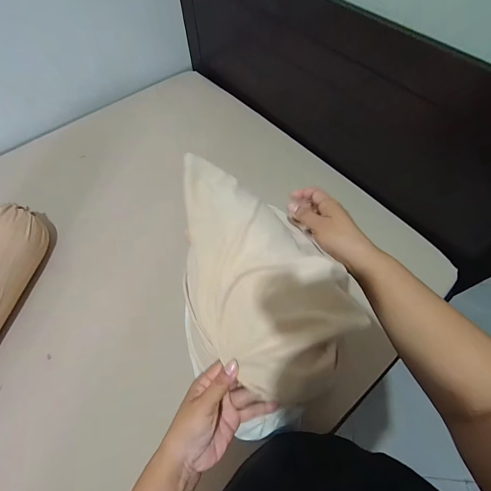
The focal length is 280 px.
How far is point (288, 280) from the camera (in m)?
0.318
